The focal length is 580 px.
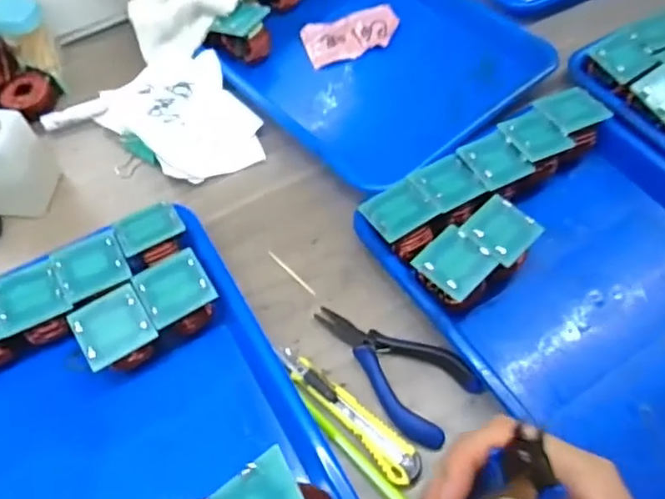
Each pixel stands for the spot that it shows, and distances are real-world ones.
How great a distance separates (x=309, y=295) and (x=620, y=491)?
0.911 feet

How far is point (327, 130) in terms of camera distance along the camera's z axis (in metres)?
0.531

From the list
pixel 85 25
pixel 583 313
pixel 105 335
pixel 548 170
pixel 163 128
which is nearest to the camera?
pixel 105 335

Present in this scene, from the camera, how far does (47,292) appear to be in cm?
41.3

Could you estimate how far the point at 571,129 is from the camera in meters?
0.470

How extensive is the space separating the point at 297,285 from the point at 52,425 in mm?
200

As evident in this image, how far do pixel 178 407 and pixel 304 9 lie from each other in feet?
1.458

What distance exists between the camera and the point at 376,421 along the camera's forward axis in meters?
0.395

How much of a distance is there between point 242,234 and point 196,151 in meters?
0.103

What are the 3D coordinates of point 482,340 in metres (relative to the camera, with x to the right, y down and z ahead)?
(0.111, 0.068, 0.430)

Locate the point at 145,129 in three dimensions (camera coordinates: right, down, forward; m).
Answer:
(-0.177, -0.114, 0.551)

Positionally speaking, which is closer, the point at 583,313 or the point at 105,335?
the point at 105,335

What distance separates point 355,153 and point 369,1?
23.6 centimetres

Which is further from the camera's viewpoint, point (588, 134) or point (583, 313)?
point (588, 134)

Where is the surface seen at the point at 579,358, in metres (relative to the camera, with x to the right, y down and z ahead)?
(0.178, 0.078, 0.418)

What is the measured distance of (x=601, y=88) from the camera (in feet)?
1.748

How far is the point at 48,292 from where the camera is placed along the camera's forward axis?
0.413 m

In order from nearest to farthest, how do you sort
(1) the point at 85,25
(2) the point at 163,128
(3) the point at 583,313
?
(3) the point at 583,313, (2) the point at 163,128, (1) the point at 85,25

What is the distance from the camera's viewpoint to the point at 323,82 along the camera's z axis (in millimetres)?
585

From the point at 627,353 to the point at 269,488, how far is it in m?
0.322

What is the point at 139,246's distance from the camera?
0.428 meters

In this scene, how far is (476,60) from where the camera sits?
0.565m

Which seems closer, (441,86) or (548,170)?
(548,170)
